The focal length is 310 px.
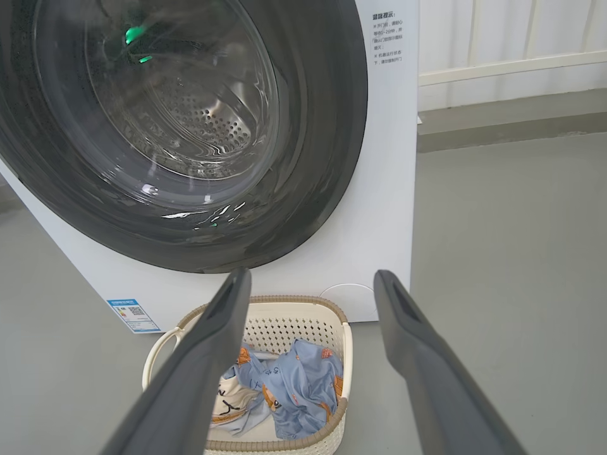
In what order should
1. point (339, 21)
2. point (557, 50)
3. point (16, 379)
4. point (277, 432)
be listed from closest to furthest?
point (339, 21)
point (277, 432)
point (16, 379)
point (557, 50)

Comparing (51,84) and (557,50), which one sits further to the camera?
(557,50)

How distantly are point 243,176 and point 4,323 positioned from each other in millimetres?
838

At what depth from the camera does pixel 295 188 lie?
1.255 ft

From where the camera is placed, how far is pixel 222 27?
339 mm

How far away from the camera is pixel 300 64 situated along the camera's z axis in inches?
12.22

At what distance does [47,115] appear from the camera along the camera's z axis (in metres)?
0.383

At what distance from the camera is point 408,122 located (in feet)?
1.163

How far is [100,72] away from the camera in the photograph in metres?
0.387

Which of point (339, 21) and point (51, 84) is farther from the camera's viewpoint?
point (51, 84)

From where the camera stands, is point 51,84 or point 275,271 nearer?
point 51,84

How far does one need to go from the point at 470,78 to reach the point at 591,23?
376 millimetres

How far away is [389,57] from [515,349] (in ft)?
1.605

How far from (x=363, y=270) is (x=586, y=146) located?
995 millimetres

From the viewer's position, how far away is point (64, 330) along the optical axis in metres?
0.725

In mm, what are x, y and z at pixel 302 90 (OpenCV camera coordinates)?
(0, -142, 324)

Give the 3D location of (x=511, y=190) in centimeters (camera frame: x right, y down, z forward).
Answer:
(57.4, -10.1, 85.6)

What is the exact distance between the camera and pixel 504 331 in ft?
1.739

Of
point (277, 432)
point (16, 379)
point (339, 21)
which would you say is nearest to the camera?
point (339, 21)

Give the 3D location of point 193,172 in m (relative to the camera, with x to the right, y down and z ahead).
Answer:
(-0.163, -0.080, 0.463)

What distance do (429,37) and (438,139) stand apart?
0.343m

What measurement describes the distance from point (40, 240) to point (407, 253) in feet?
4.258

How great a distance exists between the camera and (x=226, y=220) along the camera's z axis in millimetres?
429
